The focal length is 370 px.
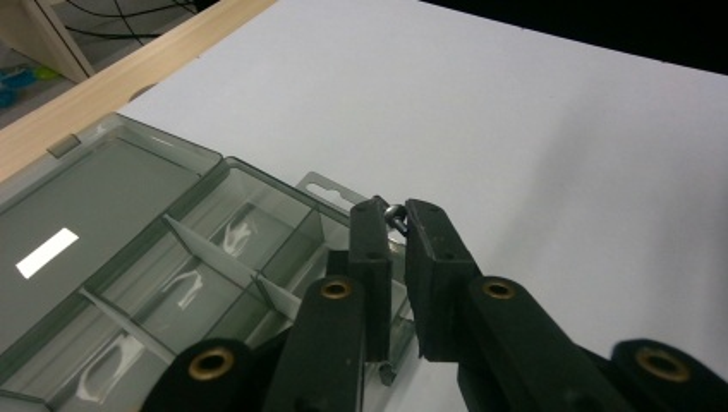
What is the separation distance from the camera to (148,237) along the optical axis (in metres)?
0.188

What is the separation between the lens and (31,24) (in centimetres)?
119.8

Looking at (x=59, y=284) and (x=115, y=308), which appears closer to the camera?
(x=115, y=308)

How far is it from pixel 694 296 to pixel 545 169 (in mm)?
110

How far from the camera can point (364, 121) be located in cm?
29.1

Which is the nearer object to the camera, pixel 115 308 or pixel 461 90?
pixel 115 308

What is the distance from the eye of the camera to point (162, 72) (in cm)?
35.9

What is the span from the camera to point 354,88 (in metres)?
0.315

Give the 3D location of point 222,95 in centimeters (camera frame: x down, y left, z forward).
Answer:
(-9.3, 11.9, 31.1)

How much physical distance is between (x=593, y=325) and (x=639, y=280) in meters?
0.043

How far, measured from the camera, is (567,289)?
0.687ft

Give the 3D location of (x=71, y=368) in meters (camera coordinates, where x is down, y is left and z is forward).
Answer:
(0.080, 0.145, 0.182)

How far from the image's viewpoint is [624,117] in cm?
28.9

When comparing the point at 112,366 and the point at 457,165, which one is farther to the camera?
the point at 457,165

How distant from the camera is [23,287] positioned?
207mm

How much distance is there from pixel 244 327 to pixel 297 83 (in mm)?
214

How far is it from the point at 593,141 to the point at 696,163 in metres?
0.069

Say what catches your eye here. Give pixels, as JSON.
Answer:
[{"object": "small metal screw", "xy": [395, 213]}]
